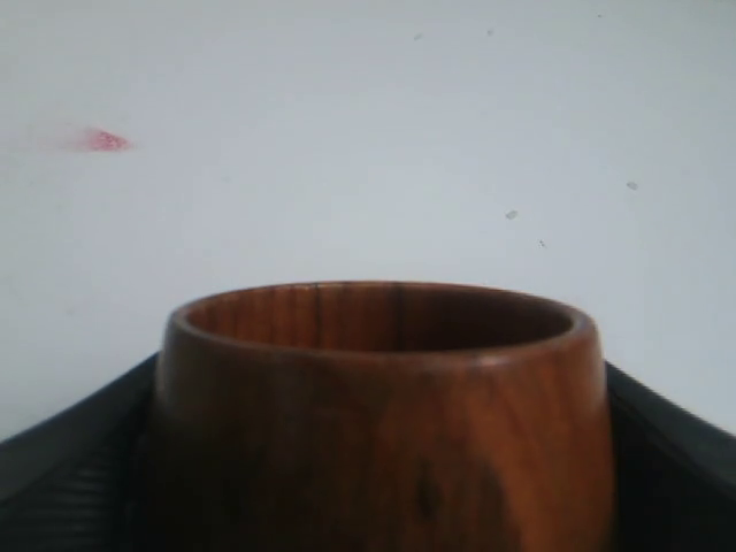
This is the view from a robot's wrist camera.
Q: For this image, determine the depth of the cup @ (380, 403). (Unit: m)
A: 0.067
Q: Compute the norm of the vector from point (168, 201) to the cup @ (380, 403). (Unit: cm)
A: 16.0
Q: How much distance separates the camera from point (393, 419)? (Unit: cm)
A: 6.7
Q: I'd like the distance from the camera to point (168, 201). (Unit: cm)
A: 20.5
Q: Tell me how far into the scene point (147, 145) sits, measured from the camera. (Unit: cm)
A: 22.4
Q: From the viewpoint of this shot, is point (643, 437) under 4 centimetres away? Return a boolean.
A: False
